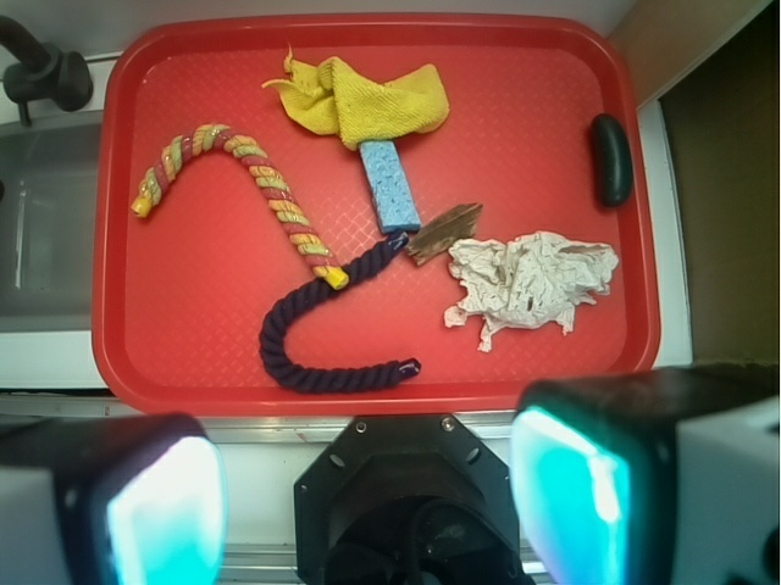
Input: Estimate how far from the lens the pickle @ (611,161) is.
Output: Around 28 centimetres.
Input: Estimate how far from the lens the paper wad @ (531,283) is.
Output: Around 26 centimetres.
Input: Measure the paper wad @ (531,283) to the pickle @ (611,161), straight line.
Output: Around 12 centimetres.
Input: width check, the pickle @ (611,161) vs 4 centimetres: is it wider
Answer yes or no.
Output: No.
